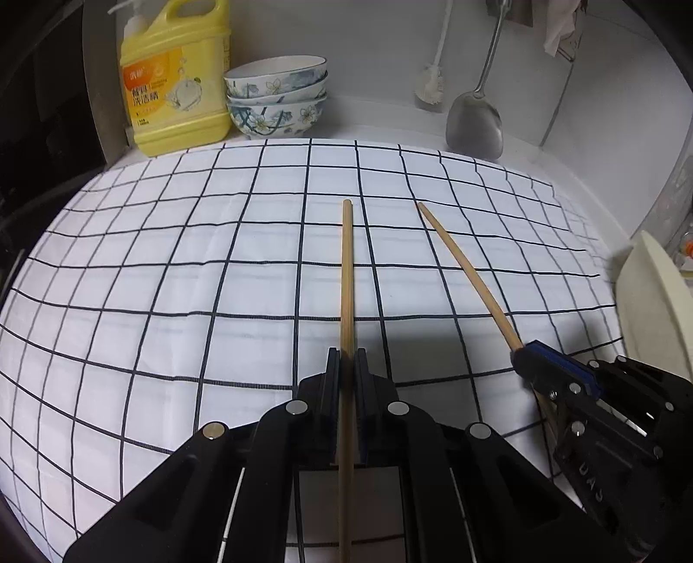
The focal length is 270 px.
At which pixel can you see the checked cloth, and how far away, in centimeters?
(173, 282), 14.6 centimeters

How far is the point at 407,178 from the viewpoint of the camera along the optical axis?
237 mm

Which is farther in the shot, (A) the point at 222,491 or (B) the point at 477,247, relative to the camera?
(B) the point at 477,247

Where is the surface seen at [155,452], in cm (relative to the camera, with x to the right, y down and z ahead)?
(-9.3, 7.9, 8.5)

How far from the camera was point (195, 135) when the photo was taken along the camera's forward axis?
246mm

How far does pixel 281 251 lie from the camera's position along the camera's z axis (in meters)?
0.17

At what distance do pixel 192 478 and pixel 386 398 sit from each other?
67mm

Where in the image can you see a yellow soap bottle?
(173, 82)

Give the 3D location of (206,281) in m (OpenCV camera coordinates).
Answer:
(-0.087, -0.005, 0.149)

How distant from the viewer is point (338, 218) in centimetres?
19.5

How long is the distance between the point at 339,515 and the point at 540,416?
12.8 centimetres

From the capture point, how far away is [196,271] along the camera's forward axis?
0.500 ft

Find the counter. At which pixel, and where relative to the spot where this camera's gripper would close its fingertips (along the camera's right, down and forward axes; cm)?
(381, 117), offset (5.3, -29.0, 20.3)

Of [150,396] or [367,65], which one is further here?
[367,65]

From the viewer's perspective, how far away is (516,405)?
12.2 cm

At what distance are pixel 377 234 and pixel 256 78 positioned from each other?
19.3 centimetres

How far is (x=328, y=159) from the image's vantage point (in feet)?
0.77

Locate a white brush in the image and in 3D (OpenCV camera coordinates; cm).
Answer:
[433, 87], at (12.5, -29.1, 28.5)

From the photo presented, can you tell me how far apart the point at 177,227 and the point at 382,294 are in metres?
0.16

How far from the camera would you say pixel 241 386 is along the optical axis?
0.12m

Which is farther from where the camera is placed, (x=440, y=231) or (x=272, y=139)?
(x=272, y=139)

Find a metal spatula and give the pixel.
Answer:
(474, 126)
